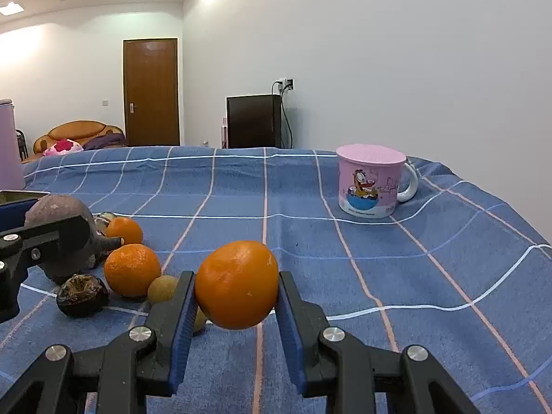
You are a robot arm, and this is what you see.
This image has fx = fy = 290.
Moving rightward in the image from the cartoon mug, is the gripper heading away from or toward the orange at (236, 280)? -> away from
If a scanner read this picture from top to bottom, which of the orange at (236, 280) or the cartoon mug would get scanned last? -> the orange
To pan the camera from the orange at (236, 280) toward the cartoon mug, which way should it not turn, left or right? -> left
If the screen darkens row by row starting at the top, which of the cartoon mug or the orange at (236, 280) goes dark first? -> the cartoon mug
